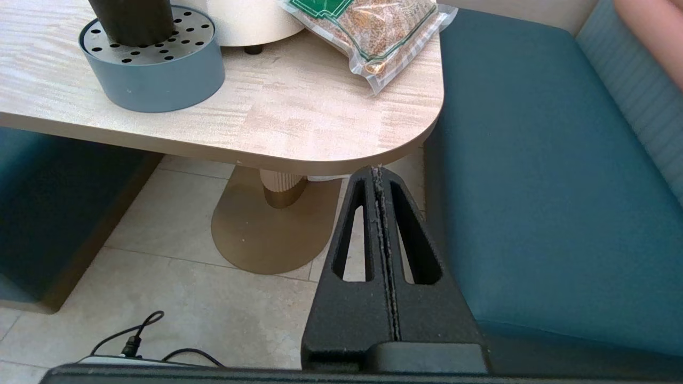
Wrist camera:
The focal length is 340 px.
In terms of depth, which comes first from the camera: the surface at [626, 41] or the surface at [24, 273]? -> The surface at [24, 273]
In terms of depth, which comes first from the camera: the surface at [332, 142] or the surface at [180, 348]? -> The surface at [332, 142]
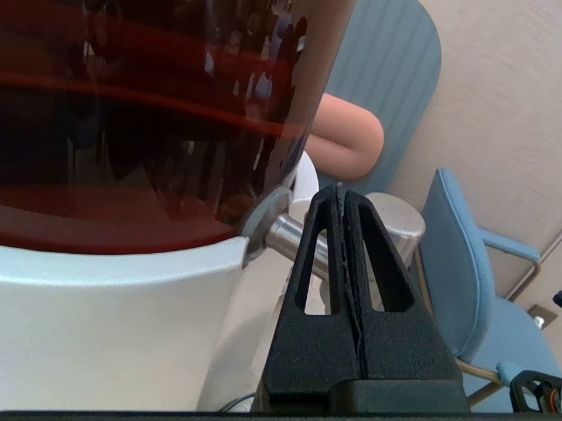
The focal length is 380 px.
In terms of depth, which comes first from the camera: the surface at [367, 69] or the surface at [499, 221]? -> The surface at [367, 69]
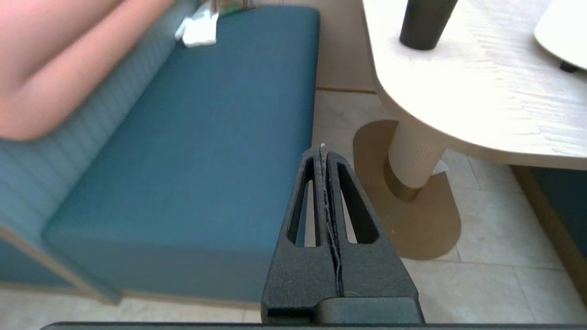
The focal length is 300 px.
In terms of depth, which comes first from the camera: the surface at [198, 234] or the surface at [22, 288]? -> The surface at [198, 234]
